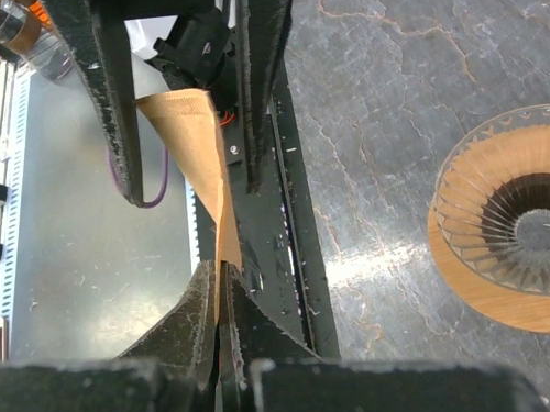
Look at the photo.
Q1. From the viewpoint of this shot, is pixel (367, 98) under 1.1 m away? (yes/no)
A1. Yes

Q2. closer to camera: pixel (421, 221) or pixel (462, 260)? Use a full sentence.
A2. Out of pixel (421, 221) and pixel (462, 260), closest to the camera is pixel (462, 260).

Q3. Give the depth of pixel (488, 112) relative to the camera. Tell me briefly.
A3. Pixel (488, 112) appears at a camera distance of 0.46 m.

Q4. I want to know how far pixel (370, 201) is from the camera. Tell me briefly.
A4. The range from the camera to pixel (370, 201) is 0.49 m.

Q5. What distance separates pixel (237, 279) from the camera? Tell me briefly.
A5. The image puts pixel (237, 279) at a depth of 0.13 m.

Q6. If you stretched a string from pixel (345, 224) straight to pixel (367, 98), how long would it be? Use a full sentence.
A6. The segment joining pixel (345, 224) and pixel (367, 98) has a length of 0.14 m.

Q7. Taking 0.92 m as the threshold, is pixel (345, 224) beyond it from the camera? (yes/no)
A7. No

